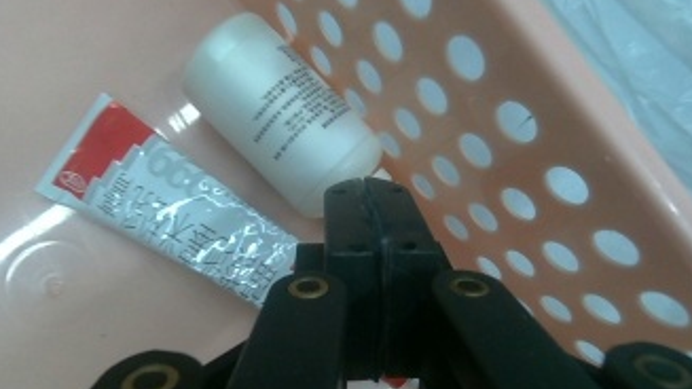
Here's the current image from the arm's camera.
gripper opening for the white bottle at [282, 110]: 2.9 cm
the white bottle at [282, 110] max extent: 4.9 cm
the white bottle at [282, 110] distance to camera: 11.6 cm
